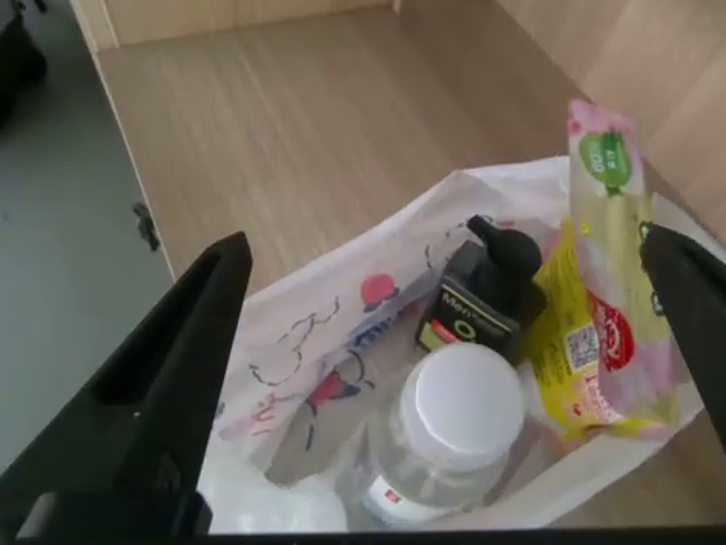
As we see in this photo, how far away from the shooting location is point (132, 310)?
0.977 meters

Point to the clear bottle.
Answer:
(444, 427)

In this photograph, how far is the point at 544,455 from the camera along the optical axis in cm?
30.2

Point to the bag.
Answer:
(300, 379)

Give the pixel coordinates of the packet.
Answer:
(608, 289)

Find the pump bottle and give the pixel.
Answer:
(482,304)

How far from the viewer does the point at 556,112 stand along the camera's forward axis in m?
0.463

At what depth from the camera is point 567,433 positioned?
0.994ft

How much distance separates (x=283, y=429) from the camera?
0.996ft

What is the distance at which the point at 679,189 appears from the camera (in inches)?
13.52
